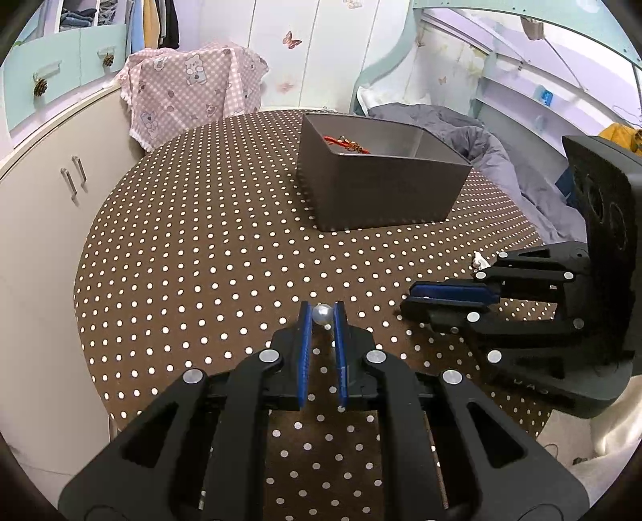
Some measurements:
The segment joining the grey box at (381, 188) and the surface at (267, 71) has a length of 149 cm.
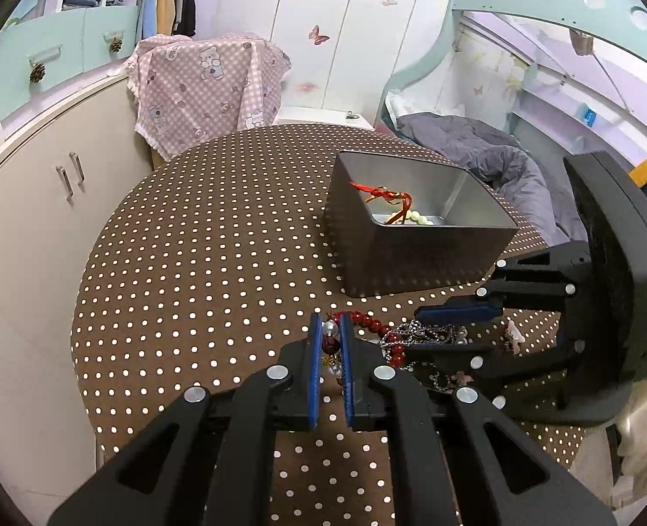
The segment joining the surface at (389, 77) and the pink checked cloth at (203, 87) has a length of 121 cm.
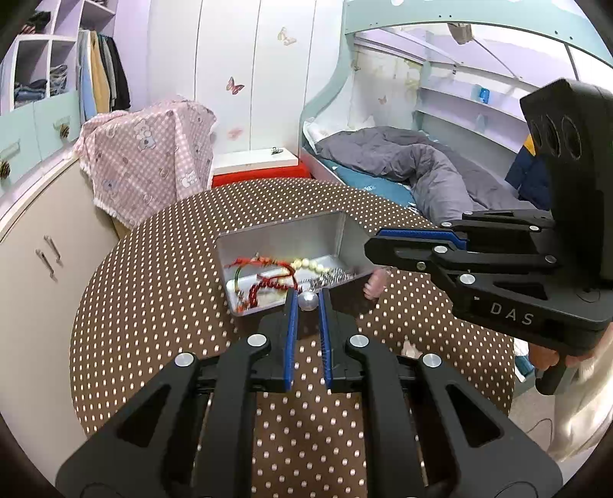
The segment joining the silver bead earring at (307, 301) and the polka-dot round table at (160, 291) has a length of 20 cm.
